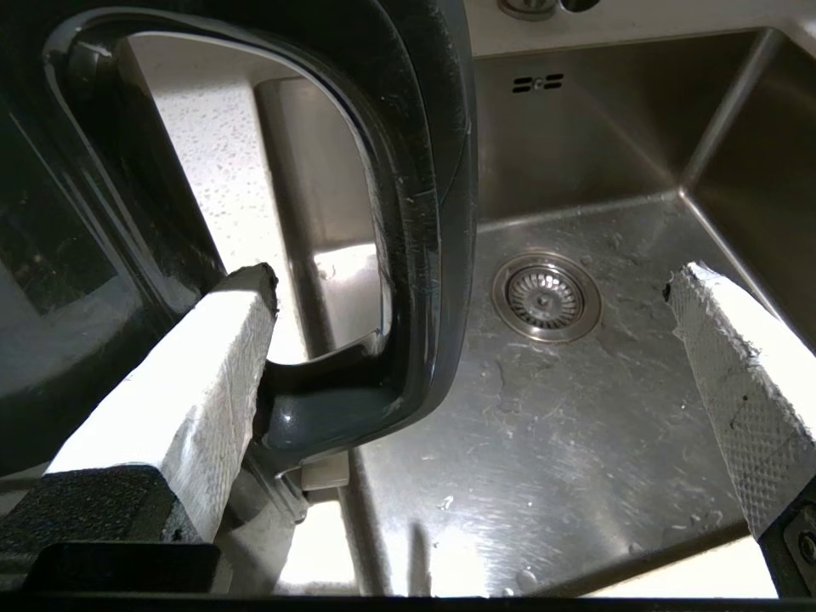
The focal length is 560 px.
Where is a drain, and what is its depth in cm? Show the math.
Location: (545, 294)
Edge pixels: (492, 297), (599, 297)
Size in pixels = 599 - 492 = 107 px
Actual size ~ 11.8 cm
Depth = focal length * actual size / size in pixels = 560 * 11.8 / 107 = 61.8 cm
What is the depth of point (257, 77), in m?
0.414
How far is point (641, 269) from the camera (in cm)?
62.7
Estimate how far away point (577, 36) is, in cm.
48.3
